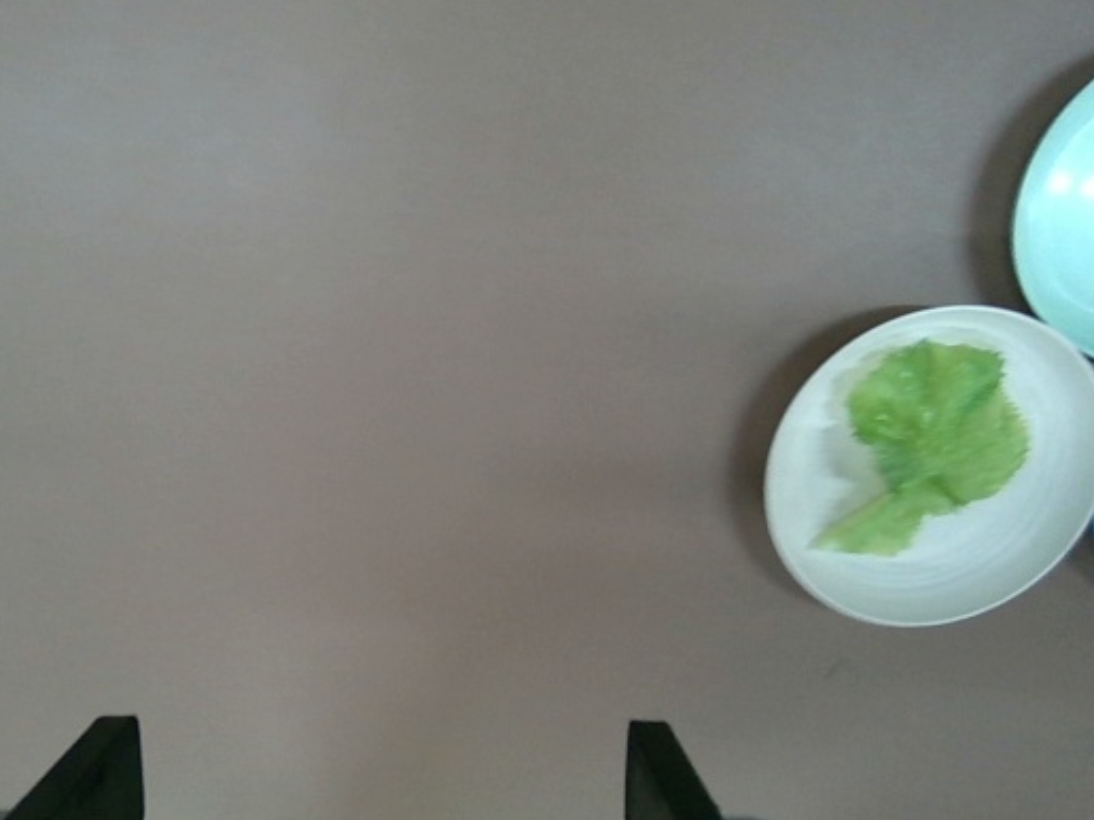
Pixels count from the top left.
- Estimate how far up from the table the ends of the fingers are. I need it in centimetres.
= 41.3
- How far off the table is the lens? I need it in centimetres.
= 55.4
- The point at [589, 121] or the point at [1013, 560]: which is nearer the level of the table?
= point at [589, 121]
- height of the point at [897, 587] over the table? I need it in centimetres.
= 1.9
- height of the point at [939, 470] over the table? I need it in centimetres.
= 2.4
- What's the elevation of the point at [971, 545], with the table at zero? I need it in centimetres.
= 1.5
